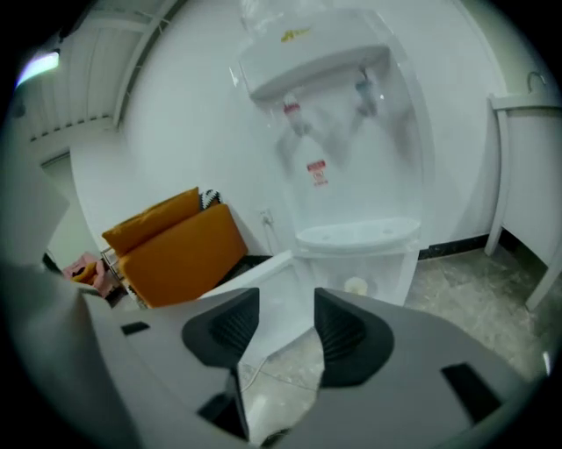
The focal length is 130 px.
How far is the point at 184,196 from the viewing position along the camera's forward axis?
619 mm

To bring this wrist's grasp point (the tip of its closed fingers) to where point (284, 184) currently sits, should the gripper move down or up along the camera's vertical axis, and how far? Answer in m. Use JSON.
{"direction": "up", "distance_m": 0.129}

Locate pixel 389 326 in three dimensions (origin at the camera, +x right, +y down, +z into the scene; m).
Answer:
(0.042, 0.042, 0.036)

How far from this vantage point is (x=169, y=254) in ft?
1.636

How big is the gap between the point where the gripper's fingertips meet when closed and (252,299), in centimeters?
2.5

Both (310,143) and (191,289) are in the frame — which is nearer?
(310,143)

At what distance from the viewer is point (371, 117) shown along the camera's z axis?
0.489ft

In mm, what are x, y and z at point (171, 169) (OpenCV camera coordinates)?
(-988, -470, 915)

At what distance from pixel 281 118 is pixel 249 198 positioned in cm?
59.5

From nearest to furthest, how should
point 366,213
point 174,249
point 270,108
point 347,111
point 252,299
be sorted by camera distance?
1. point 252,299
2. point 347,111
3. point 270,108
4. point 366,213
5. point 174,249

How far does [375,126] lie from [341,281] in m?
0.455

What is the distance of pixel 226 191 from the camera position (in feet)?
2.620

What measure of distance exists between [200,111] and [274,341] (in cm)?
121.5

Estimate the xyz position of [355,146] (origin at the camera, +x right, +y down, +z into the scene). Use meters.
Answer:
(0.118, -0.128, 0.186)

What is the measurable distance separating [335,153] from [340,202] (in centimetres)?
9.0

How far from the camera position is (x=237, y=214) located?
852 mm

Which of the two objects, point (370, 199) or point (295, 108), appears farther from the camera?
point (370, 199)

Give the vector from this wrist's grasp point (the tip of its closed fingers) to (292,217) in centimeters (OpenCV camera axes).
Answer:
(2.6, -6.4, 17.1)

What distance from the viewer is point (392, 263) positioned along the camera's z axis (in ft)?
0.902

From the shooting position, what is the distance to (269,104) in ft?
0.605

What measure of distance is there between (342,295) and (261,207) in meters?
0.709

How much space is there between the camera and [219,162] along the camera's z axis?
0.716 meters

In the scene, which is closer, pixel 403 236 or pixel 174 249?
pixel 403 236

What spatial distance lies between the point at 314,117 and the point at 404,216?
230 millimetres

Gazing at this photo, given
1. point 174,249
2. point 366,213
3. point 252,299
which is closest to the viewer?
point 252,299

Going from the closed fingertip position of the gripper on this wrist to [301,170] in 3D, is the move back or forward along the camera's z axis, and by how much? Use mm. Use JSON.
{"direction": "forward", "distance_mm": 137}

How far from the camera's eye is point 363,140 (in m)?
0.177
